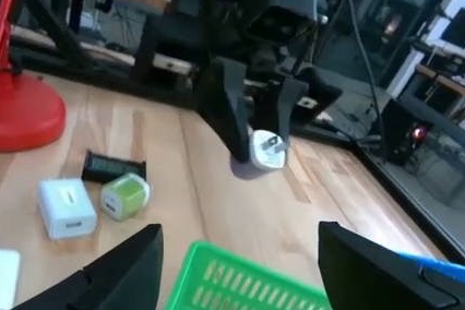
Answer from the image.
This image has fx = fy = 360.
Question: Set the gripper width for the white charger at pixel (69, 216): how wide is it in cm?
Answer: 4.0 centimetres.

Question: Checking: how far is the white charger at pixel (69, 216) from my camera right now in cm?
Answer: 27.6 centimetres.

